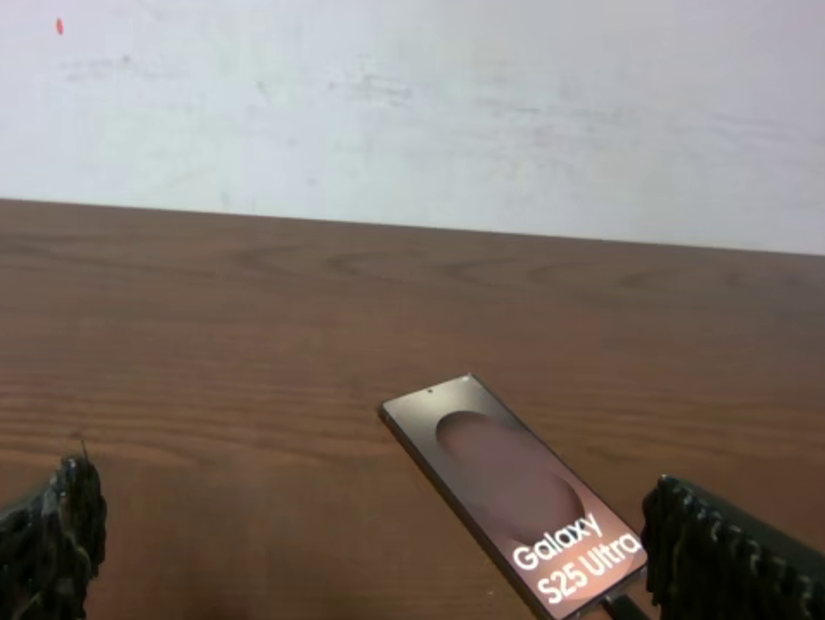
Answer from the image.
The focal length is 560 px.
Operator: Is the phone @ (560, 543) left or right of the gripper, and by how much? I need it in inches. Format: JSON Positive means right.
Robot: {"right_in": 3.5}
Operator: camera to the phone distance pls
I need it in inches. Format: JSON
Robot: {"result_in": 11.3}
Operator: From the gripper's perspective, how far above or below its aim is the phone? I need it in inches. Format: JSON Use signs: + is down.
Robot: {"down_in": 6.4}
